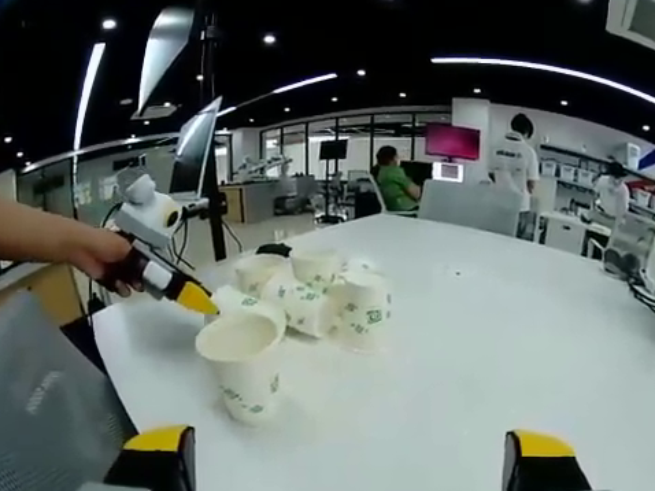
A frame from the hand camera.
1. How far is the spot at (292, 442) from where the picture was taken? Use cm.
It's about 18.7 cm away.
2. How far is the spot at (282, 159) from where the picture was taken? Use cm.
It's about 453.4 cm away.
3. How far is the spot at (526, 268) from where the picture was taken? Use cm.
It's about 49.0 cm away.
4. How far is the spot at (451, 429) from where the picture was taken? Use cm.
It's about 18.6 cm away.
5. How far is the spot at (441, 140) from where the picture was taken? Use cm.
It's about 295.5 cm away.
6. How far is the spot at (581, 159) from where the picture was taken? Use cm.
It's about 293.0 cm away.
